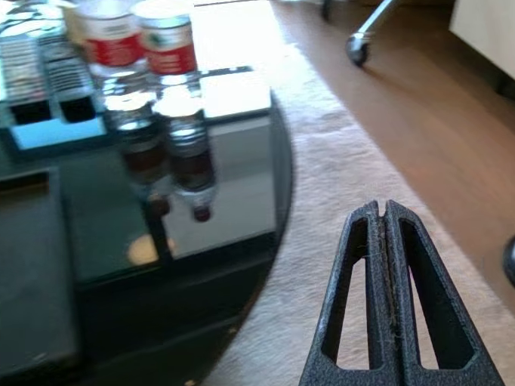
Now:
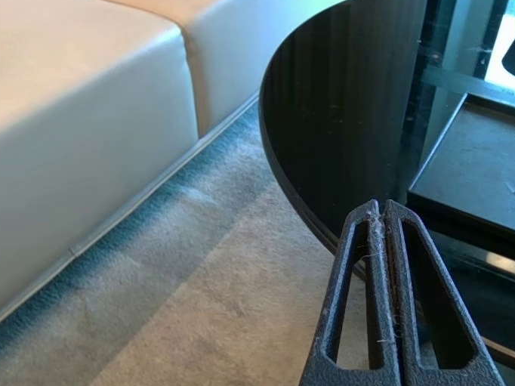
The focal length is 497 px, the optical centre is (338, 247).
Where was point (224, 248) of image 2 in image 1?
hidden
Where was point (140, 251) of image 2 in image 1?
hidden
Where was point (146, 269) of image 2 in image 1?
hidden
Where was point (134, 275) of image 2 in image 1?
hidden
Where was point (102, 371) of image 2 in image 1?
hidden
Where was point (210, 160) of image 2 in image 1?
hidden
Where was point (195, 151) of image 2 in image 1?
hidden
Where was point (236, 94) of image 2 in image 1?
hidden
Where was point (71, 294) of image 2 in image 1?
out of view
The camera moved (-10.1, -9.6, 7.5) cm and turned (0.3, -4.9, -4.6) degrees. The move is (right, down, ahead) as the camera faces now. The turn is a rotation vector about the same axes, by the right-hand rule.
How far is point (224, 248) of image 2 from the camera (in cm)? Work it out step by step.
Same point in image 1: hidden, so can't triangulate
Depth ≈ 107.7 cm
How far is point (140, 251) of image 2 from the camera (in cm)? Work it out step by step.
Same point in image 1: hidden, so can't triangulate
Depth ≈ 105.8 cm
